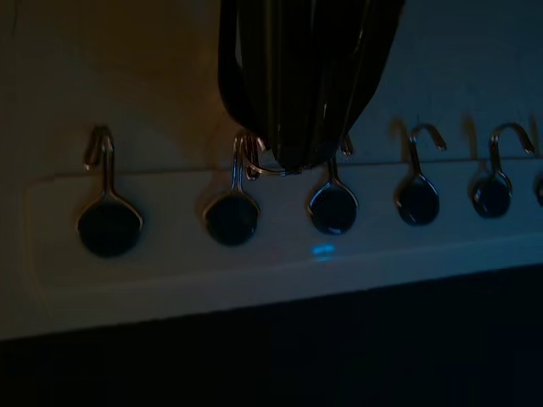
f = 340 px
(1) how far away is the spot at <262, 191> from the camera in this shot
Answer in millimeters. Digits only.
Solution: 132
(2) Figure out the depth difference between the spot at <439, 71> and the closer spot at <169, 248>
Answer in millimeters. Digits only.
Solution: 28
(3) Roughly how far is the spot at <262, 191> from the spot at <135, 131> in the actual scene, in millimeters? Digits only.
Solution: 51
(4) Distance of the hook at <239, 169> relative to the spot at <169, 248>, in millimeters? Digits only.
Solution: 40
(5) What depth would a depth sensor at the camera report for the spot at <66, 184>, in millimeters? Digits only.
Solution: 112
